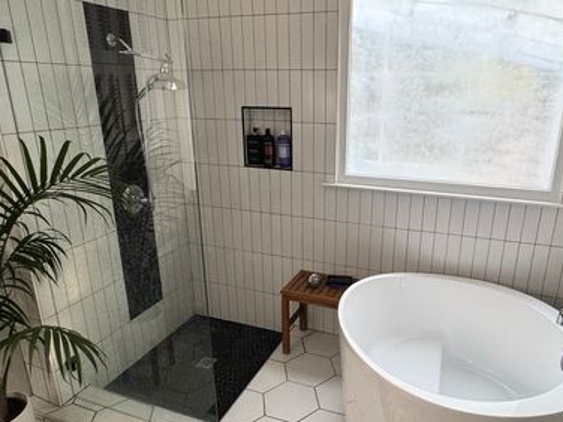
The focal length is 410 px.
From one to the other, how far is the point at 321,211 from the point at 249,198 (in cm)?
46

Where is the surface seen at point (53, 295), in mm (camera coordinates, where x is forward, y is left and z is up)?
(1954, 1007, -383)

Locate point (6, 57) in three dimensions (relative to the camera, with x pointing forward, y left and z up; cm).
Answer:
(173, 104, 59)

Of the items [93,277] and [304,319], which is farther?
[304,319]

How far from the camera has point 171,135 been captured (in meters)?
2.33

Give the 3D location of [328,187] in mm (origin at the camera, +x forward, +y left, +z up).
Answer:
(2327, -280, 128)

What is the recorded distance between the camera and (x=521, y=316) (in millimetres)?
1866

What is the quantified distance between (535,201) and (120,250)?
82.3 inches

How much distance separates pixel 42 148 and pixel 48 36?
0.69 metres

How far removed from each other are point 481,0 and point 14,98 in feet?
6.69

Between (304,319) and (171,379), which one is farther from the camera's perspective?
(304,319)

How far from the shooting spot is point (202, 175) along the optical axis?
266cm

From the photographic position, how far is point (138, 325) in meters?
2.33

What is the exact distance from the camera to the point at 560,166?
1823mm

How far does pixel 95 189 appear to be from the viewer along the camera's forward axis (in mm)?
1881

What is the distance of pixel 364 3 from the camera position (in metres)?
2.07

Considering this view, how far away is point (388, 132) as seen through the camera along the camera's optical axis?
2.19m

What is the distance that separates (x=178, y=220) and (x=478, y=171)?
5.19 ft

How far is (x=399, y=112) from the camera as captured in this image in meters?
2.14

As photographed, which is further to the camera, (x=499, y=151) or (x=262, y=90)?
(x=262, y=90)

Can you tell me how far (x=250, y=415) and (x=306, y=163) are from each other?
133 cm
